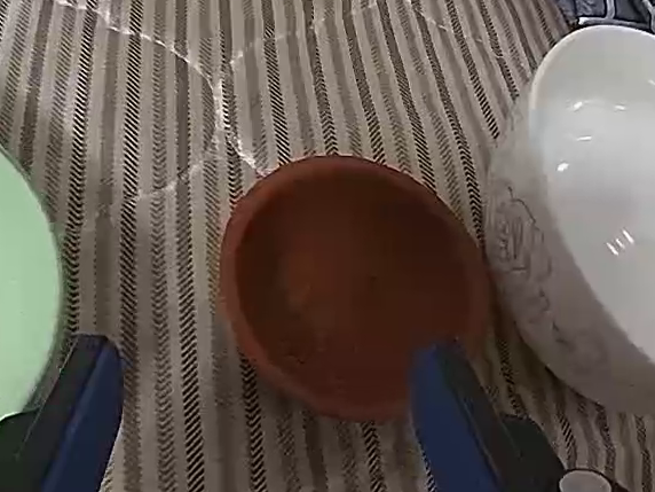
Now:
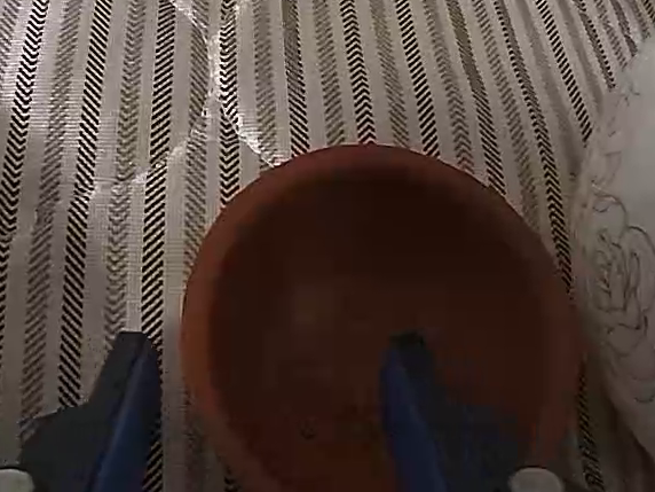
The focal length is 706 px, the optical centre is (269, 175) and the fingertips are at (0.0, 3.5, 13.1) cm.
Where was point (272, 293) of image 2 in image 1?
[273, 259]
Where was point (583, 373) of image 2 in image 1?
[495, 308]
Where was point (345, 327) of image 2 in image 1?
[323, 284]
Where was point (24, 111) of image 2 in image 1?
[81, 139]
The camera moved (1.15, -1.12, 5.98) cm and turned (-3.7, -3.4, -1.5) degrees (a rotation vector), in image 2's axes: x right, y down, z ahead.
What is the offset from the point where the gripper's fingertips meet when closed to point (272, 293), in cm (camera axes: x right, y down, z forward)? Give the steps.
In image 1: (273, 259)
Lens distortion: small
Without the rotation = (273, 259) rotated by (3.7, 3.4, 1.5) degrees = (313, 214)
Parallax in y = 214 - 293 = -79 px
Pixels from centre = 214 - 175 = 39 px
Depth = (focal length * move down - pixels from centre * move ahead) / parallax = (706 * (-1.12) - 39 * 5.98) / (-79) = (-790.72 - 233.22) / (-79) = -1023.94 / (-79) = 13.0 cm
Right of the camera = (x - centre x) * depth / focal length = (272 - 269) * 13.0 / 706 = 0.1 cm
Down from the camera = (y - centre y) * depth / focal length = (293 - 175) * 13.0 / 706 = 2.2 cm
From the fingertips = (right, down, depth) - fingertips = (0.1, 2.2, 13.0) - (0.0, 3.5, 13.1) = (0.1, -1.3, -0.1) cm
Would closing now pinch that exact spot? maybe
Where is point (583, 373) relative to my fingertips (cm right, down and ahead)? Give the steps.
In image 1: (495, 308)
Lens distortion: too large to triangulate
Estimated depth ~ 14.7 cm
Right of the camera ~ 7.3 cm
Down from the camera ~ 4.6 cm
From the fingertips = (right, down, depth) - fingertips = (7.3, 4.6, 14.7) - (0.0, 3.5, 13.1) = (7.3, 1.1, 1.6) cm
Would closing now pinch that exact spot? no
